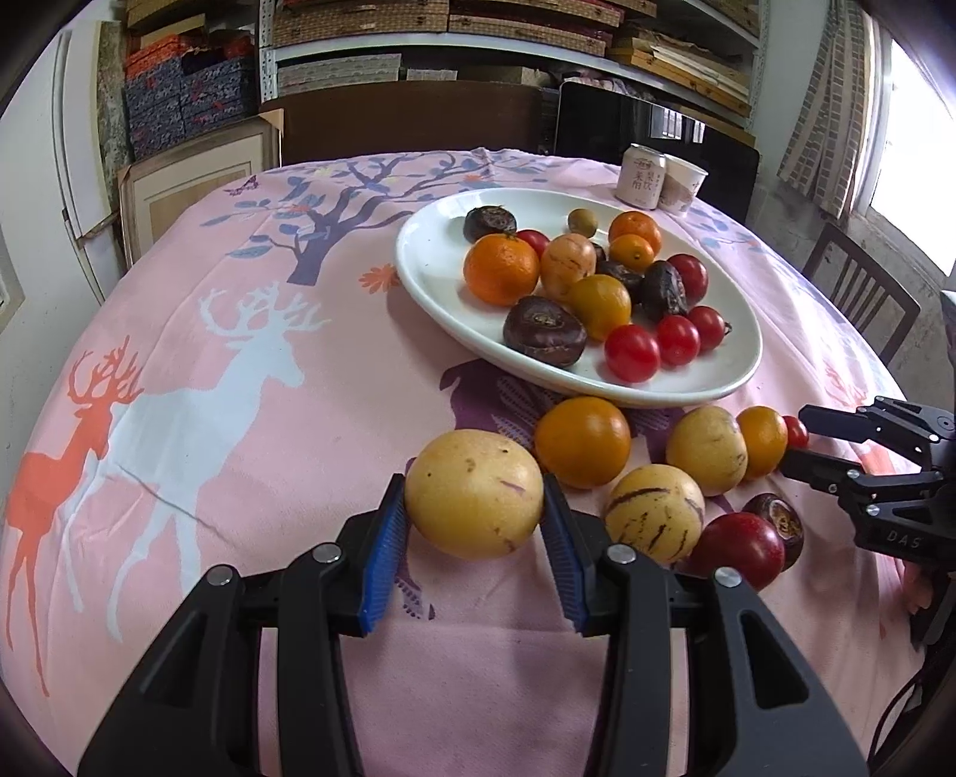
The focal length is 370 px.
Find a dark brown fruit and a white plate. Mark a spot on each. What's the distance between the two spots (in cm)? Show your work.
Dark brown fruit: at (542, 330), depth ~ 16.9 cm
White plate: at (433, 247), depth ~ 24.3 cm
Offset in the image plane ~ 9.5 cm
Depth offset = 24.3 - 16.9 = 7.4 cm
Distance = sqrt(offset in the image plane**2 + depth offset**2) = sqrt(9.5**2 + 7.4**2) = 12.0 cm
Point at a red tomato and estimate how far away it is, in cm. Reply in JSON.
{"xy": [632, 352], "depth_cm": 16.7}
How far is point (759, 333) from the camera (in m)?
0.185
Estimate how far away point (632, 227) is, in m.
0.256
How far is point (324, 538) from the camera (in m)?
0.123
